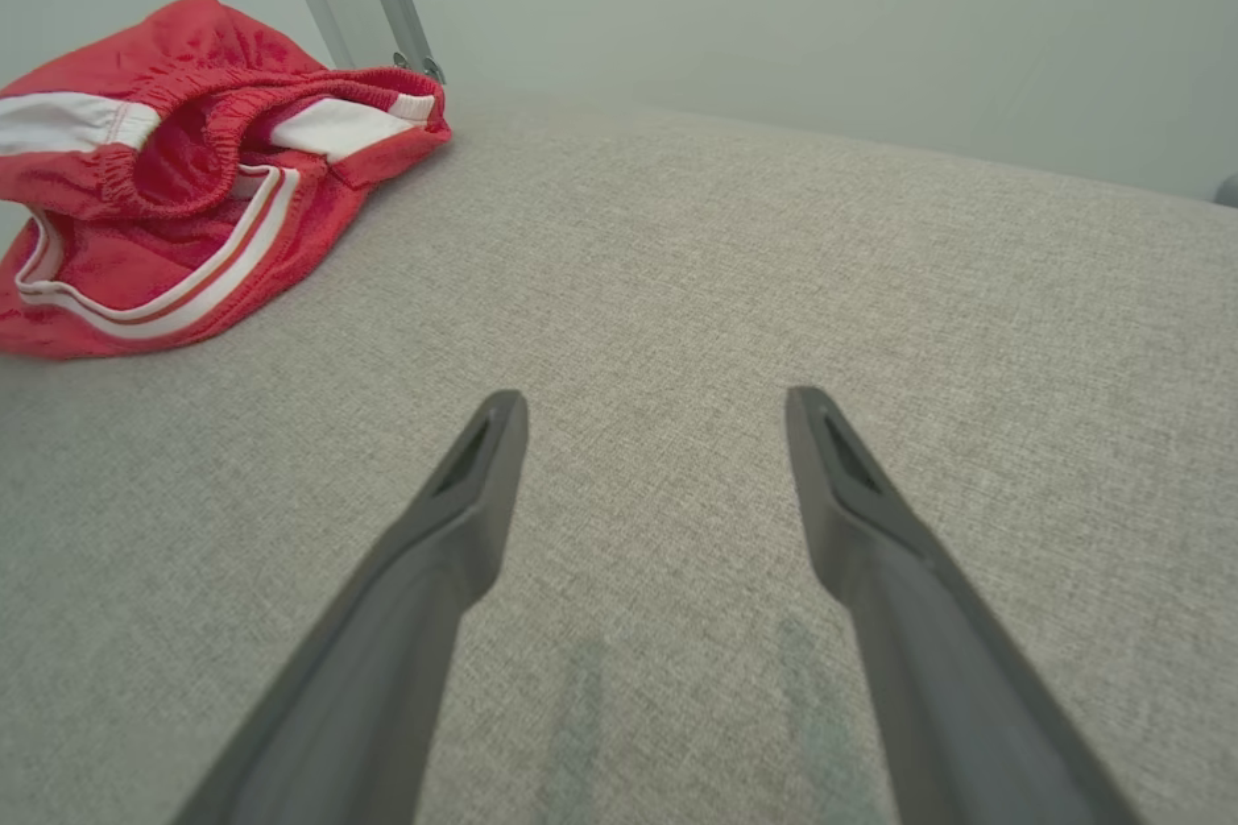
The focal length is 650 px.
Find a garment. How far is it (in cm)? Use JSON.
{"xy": [172, 186], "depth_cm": 29.4}
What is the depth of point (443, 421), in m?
0.219
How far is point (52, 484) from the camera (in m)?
0.240
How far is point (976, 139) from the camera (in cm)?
58.2
